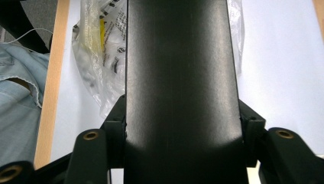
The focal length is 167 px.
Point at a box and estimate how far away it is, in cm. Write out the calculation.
Position in the image: (180, 87)
Edges: (126, 92), (237, 92)
Size in the image = 237 - 126 = 111 px
Real size: about 5.1 cm
Depth = focal length * real size / size in the image = 167 * 5.1 / 111 = 7.7 cm
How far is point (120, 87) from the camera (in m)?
0.269
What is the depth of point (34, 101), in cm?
31.2
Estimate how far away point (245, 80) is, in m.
0.307
